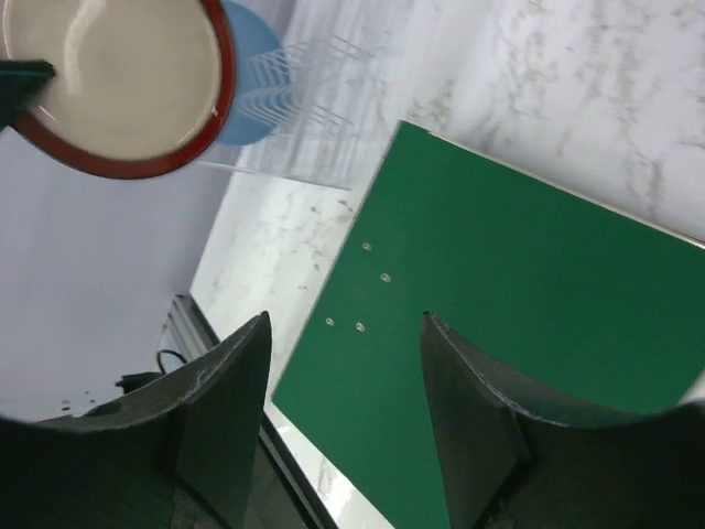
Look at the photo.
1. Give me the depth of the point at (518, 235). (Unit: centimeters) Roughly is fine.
The camera is 33 cm from the point at (518, 235).
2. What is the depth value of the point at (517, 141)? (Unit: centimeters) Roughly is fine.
The point at (517, 141) sits about 39 cm away.
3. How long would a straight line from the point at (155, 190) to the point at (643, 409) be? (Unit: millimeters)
The distance is about 800 mm.
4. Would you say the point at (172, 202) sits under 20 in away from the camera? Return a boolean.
False
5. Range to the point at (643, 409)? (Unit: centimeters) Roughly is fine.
28 cm or so.
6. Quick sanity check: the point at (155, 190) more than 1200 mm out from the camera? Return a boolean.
False
